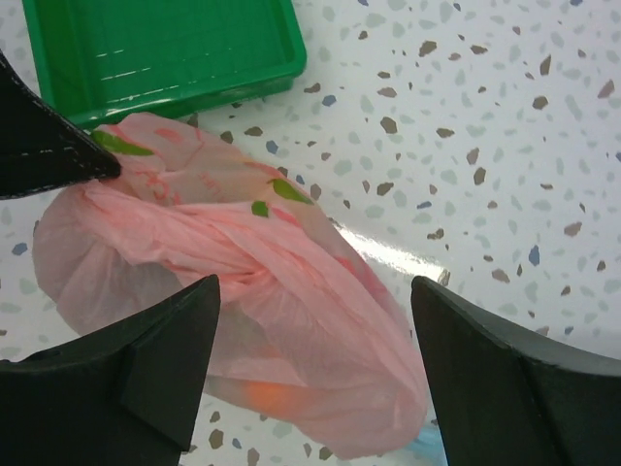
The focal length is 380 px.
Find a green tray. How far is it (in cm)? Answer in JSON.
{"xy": [113, 58], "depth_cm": 41.2}
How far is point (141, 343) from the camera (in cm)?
8.3
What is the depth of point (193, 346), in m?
0.117
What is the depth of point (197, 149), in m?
0.298
